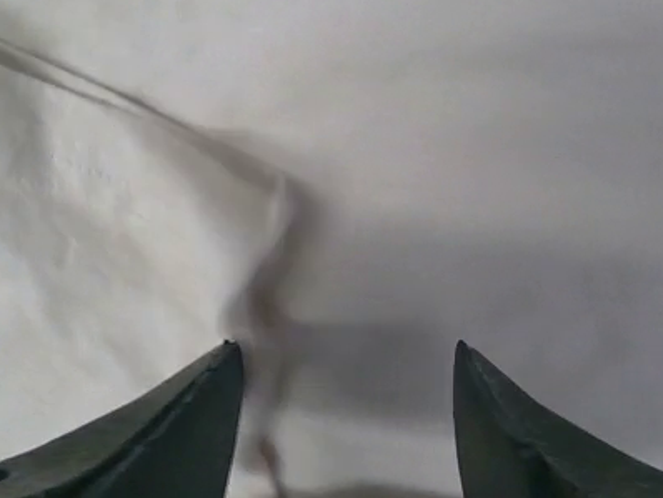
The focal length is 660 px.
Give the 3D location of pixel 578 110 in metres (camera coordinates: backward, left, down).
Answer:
(-0.139, -0.053, -0.030)

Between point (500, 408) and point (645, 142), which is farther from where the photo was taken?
point (645, 142)

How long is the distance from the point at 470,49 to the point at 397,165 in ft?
0.096

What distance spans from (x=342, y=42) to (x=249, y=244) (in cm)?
5.1

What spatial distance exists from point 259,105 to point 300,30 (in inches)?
0.73

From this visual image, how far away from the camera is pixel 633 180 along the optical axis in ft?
0.462

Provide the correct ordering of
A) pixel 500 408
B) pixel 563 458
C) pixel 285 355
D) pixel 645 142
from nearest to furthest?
pixel 563 458 < pixel 500 408 < pixel 645 142 < pixel 285 355

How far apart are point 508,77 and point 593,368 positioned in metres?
0.072

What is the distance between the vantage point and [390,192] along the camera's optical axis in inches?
5.90

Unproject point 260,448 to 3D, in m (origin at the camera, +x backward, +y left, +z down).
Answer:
(-0.173, 0.019, 0.053)

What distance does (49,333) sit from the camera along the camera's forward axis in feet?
0.565

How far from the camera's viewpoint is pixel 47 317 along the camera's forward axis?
17.1 cm

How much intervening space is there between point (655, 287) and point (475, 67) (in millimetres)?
65

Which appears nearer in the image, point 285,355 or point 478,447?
point 478,447

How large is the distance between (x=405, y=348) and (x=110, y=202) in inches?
3.13

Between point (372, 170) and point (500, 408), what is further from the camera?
point (372, 170)

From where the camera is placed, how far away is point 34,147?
160 mm

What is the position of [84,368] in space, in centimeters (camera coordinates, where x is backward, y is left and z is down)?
(-17.3, 6.5, 3.1)

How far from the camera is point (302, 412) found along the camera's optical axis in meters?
0.168

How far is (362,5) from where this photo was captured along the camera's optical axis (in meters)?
0.140

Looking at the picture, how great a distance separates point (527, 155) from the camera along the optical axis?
143 millimetres

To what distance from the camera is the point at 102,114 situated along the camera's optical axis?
0.155m

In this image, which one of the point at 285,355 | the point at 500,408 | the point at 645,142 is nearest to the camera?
the point at 500,408
